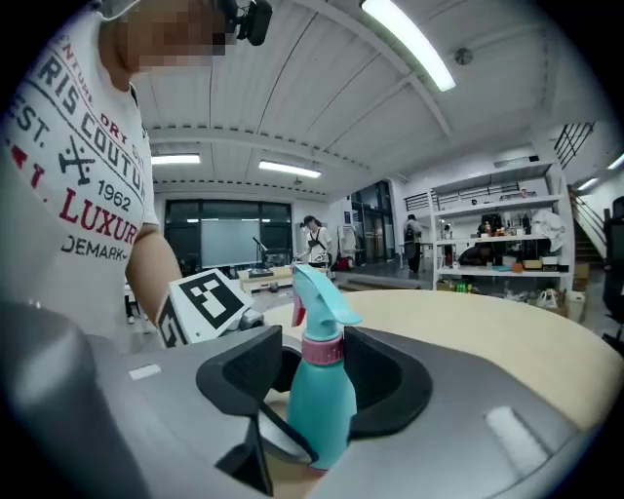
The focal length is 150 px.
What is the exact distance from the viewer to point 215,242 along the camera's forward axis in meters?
3.548

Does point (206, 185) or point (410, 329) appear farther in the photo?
point (206, 185)

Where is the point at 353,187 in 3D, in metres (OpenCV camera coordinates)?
(1.092, -1.785, 3.660)

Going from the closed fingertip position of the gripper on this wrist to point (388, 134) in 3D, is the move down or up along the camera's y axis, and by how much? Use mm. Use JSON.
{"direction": "up", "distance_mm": 2057}

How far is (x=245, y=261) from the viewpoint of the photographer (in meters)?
3.936

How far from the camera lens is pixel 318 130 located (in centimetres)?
189.2

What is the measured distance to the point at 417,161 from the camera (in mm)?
2243

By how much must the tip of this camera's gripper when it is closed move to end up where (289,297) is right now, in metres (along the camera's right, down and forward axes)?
(-0.509, 0.906, 3.070)

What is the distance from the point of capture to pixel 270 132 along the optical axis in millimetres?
1849

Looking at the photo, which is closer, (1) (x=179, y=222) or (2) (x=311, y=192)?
(1) (x=179, y=222)

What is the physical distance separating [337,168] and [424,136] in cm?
185.8

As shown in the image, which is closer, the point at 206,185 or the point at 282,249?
the point at 206,185

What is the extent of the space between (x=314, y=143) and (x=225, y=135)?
144.3cm

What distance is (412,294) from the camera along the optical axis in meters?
0.569

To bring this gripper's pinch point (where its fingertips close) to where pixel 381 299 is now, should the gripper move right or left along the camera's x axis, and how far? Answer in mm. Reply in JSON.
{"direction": "right", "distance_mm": 299}

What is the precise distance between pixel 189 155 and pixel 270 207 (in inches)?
106.77

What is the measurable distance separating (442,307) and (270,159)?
3.276 meters

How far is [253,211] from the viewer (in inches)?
157.61

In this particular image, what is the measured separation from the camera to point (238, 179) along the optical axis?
3.186m

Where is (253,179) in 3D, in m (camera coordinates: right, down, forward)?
(-1.475, -1.860, 3.297)

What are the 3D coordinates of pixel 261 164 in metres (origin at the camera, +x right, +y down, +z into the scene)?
(-0.841, -1.503, 2.160)

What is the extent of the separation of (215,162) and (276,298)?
10.185 feet

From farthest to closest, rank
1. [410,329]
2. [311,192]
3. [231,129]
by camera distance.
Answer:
1. [311,192]
2. [231,129]
3. [410,329]

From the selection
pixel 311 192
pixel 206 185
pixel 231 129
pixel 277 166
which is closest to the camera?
pixel 231 129

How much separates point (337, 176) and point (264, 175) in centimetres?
180.2

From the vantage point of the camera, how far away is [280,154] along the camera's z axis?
2.470 meters

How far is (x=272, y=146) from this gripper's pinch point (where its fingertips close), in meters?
2.661
